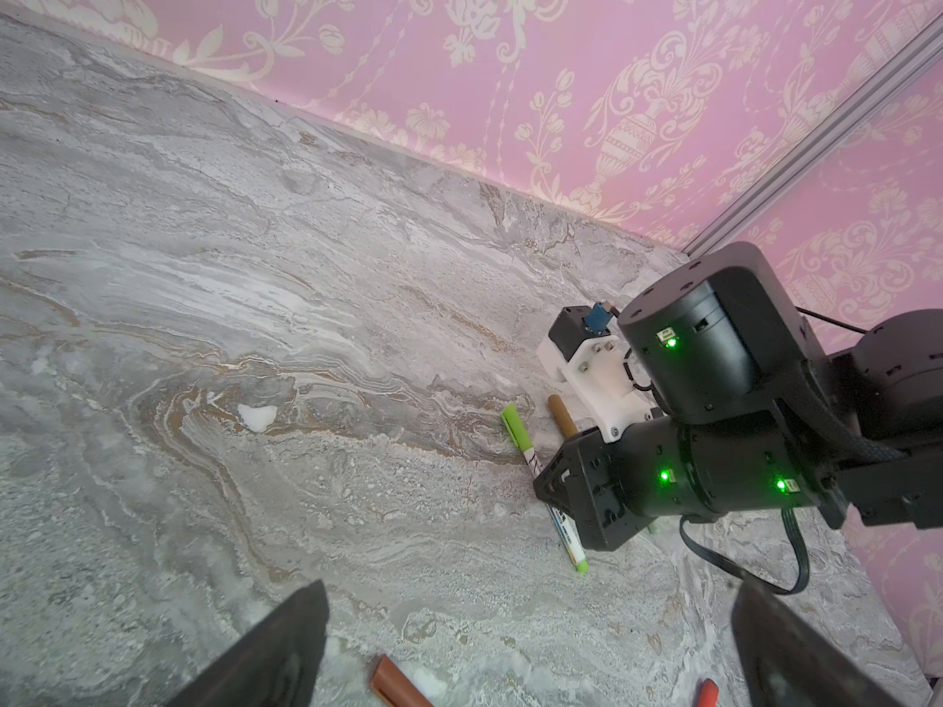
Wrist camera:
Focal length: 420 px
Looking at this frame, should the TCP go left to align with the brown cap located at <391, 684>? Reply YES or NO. YES
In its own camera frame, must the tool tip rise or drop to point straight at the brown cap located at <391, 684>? down
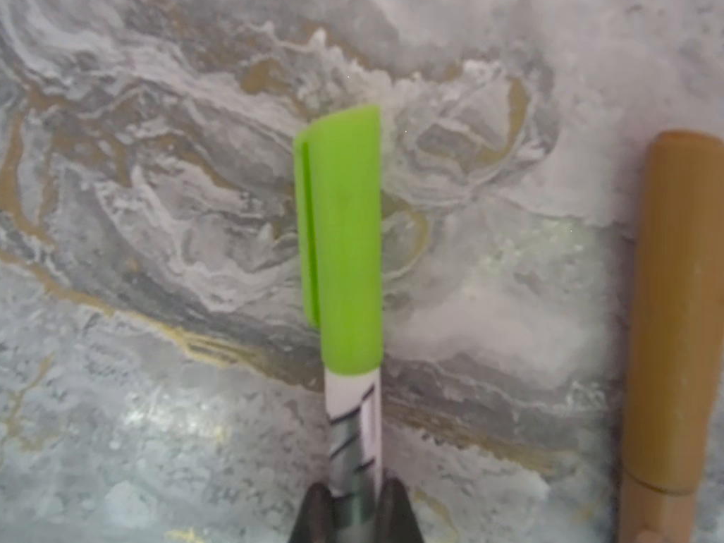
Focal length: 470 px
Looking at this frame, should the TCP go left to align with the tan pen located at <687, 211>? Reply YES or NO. NO
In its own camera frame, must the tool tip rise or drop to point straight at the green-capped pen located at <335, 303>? up
